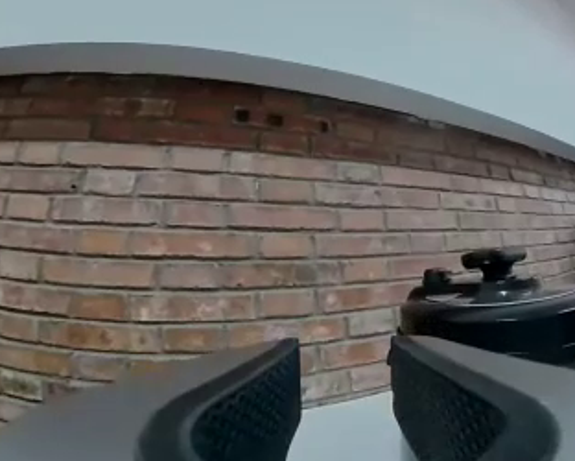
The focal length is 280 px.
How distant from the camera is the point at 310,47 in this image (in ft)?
1.63

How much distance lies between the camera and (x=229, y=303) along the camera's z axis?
519 mm

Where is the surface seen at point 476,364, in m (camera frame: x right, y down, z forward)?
(0.048, 0.037, 0.061)

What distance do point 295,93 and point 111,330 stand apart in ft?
2.07

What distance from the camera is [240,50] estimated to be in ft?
1.53

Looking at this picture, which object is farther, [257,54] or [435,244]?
[435,244]

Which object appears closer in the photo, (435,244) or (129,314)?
(129,314)

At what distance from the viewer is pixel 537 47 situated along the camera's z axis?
74.7cm

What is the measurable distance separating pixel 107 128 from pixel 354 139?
0.56m

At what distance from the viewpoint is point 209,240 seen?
1.756ft

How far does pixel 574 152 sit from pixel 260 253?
1.20m

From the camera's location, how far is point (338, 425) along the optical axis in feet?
1.39

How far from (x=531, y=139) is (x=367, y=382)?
888 millimetres

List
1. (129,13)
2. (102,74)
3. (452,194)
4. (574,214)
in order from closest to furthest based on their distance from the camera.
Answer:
(129,13) < (102,74) < (452,194) < (574,214)

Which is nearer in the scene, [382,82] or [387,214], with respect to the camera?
[382,82]

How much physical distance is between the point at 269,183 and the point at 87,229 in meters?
0.37

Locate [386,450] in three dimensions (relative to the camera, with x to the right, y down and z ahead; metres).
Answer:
(0.122, 0.311, 0.322)

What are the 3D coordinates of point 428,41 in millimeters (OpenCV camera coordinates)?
(359, -505, 577)

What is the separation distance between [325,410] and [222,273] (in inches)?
12.72

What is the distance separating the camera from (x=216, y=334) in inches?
19.83

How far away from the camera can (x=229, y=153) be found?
0.58m

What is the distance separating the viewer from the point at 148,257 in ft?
1.68

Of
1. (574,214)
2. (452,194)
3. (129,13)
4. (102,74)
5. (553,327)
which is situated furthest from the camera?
(574,214)
